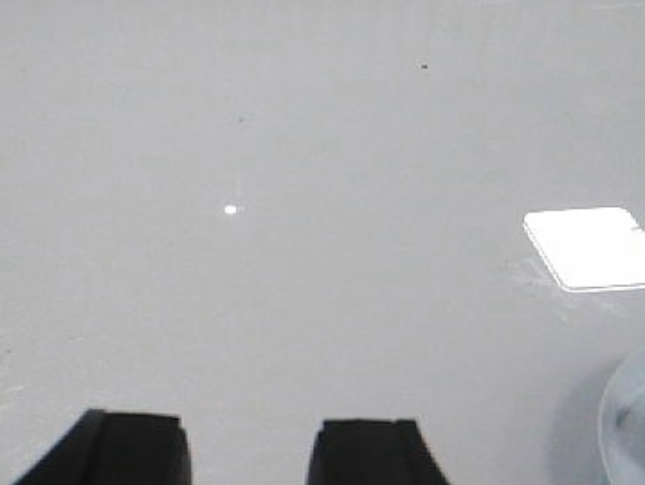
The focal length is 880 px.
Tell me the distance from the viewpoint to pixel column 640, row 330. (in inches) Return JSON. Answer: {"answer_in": 18.7}
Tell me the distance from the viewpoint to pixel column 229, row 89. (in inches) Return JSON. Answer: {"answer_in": 25.6}
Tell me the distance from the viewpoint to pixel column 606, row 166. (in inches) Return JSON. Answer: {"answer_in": 23.7}
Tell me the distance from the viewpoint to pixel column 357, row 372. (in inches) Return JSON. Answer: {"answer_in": 17.0}
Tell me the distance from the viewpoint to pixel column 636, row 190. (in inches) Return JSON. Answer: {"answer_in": 22.8}
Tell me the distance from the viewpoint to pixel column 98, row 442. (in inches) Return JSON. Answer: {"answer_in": 4.2}
